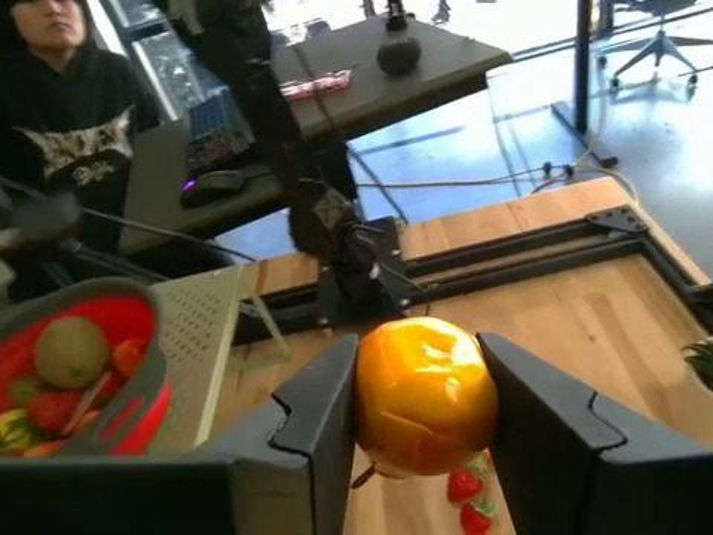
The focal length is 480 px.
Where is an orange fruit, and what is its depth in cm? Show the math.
Location: (427, 390)
Edges: (427, 317), (427, 474)
Size in pixels = 474 - 317 = 157 px
Physical size ≈ 2.9 cm
Depth = focal length × physical size / size in pixels = 480 × 2.9 / 157 = 8.9 cm
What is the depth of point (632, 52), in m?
3.017
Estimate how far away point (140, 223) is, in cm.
86.9
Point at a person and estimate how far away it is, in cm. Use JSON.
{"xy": [57, 89], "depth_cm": 120.9}
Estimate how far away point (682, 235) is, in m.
1.828
